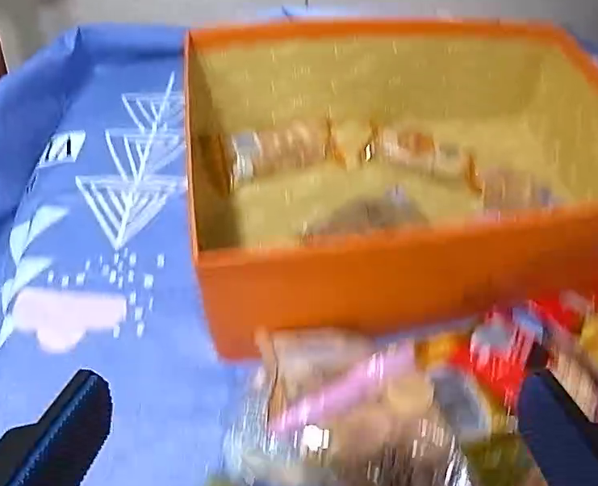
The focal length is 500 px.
[INFO] est. distance the orange box at (426, 263) to the blue patterned cloth at (79, 223): 28.0 cm
[INFO] the orange box at (426, 263) depth (from camera): 25.3 cm
[INFO] the blue patterned cloth at (79, 223) distance from viewpoint: 38.2 cm
[INFO] distance camera to the point at (504, 168): 42.9 cm
[INFO] 3D dist the point at (140, 388) to the point at (39, 200): 20.8 cm
[INFO] distance the point at (504, 168) to the point at (484, 96): 7.7 cm
[INFO] the point at (144, 273) distance from the point at (293, 306): 14.5 cm
